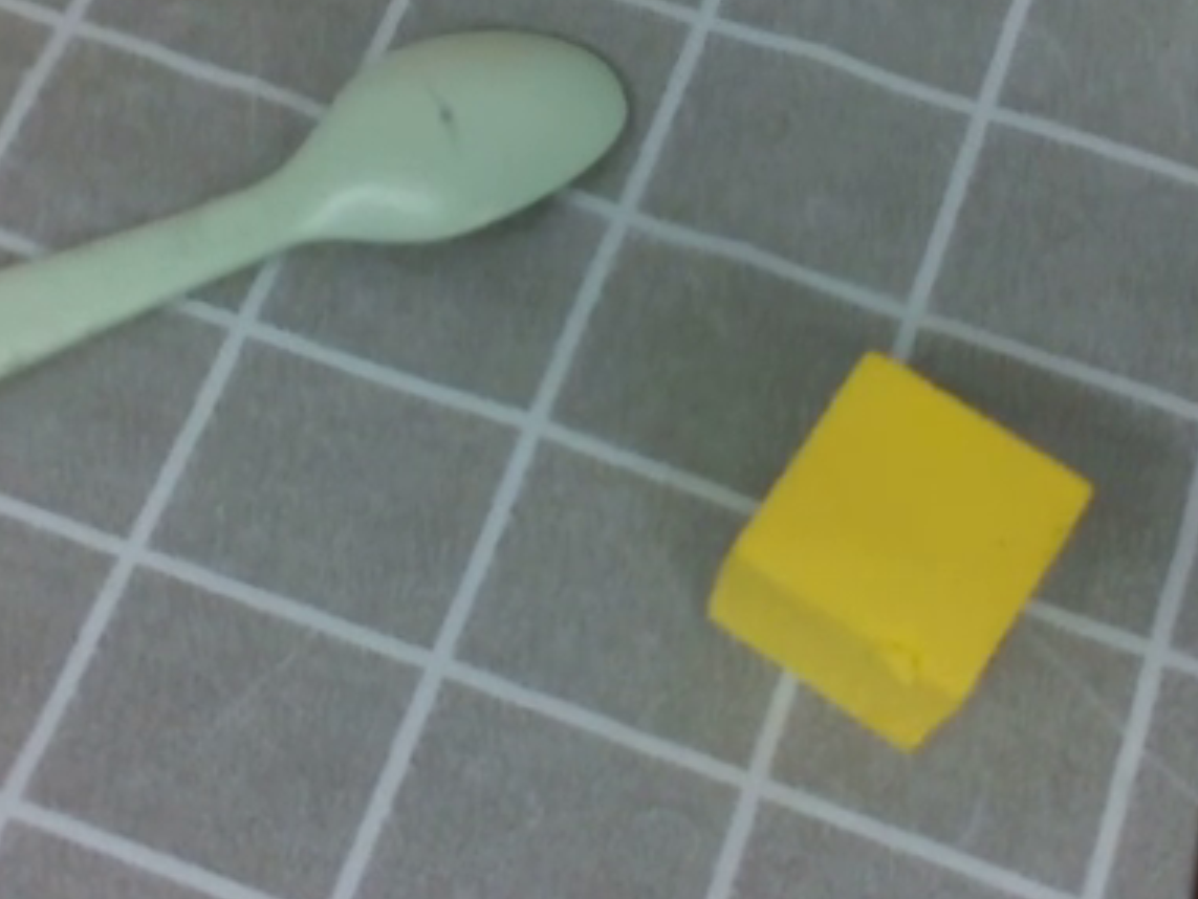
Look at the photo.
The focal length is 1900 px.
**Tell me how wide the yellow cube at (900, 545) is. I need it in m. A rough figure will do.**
0.03 m.

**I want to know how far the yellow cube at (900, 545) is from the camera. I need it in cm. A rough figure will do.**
25 cm.

